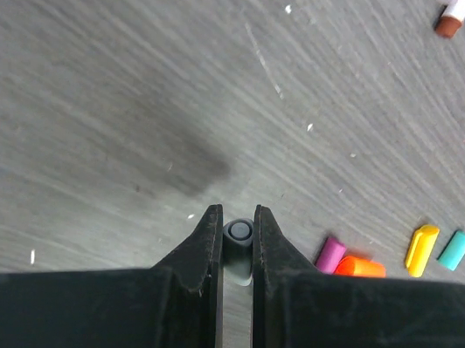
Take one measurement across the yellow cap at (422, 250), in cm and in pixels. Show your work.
True size: about 1.4 cm
Opposite edges: (410, 246), (430, 253)
Size in the image = sqrt((430 - 410)^2 + (253 - 246)^2) = 21 px
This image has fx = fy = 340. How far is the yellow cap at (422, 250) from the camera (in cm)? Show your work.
Distance = focal length * true size / size in the image = 340 * 1.4 / 21 = 22.7 cm
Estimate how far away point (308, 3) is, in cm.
14.3
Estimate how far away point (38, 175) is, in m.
0.131
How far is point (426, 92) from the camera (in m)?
0.191
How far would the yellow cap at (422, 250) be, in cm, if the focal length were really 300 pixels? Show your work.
Distance = focal length * true size / size in the image = 300 * 1.4 / 21 = 20.0 cm
